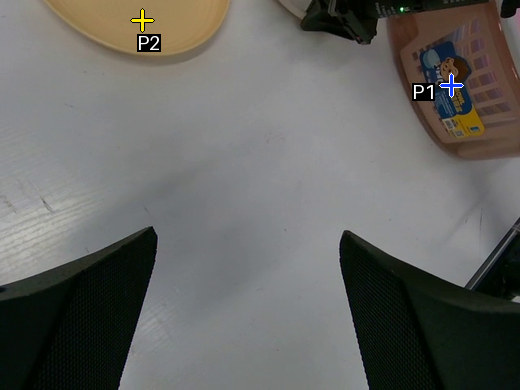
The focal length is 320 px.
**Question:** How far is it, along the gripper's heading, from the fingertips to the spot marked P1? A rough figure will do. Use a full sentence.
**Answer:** The gripper's remaining advance to be level with the spot marked P1 is 319 mm.

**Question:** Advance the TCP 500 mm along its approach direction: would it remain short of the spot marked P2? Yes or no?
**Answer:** no

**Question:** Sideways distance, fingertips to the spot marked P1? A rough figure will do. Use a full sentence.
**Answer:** The TCP must translate sideways to align with the spot marked P1, by 268 mm right.

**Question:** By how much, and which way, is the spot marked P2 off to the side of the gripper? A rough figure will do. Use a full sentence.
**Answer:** In the left-right direction, the spot marked P2 is displaced from the claw by 115 mm left.

